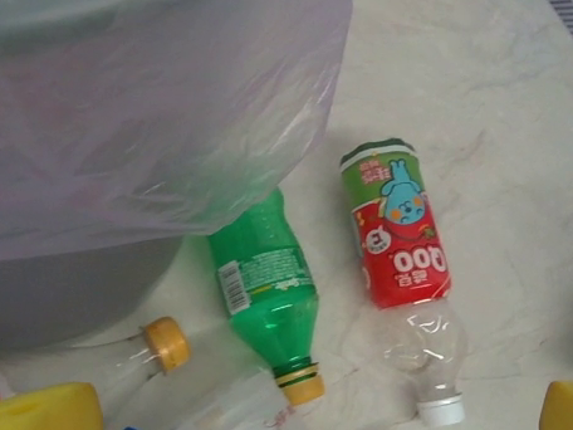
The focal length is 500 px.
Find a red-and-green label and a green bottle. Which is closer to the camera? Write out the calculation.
Red-and-green label: at (406, 270), depth ≈ 34.0 cm
Green bottle: at (264, 272), depth ≈ 30.4 cm
Compare the depths: 30.4 < 34.0
Answer: green bottle
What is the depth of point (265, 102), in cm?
12.3
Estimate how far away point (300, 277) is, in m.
0.315
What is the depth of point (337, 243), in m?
0.400
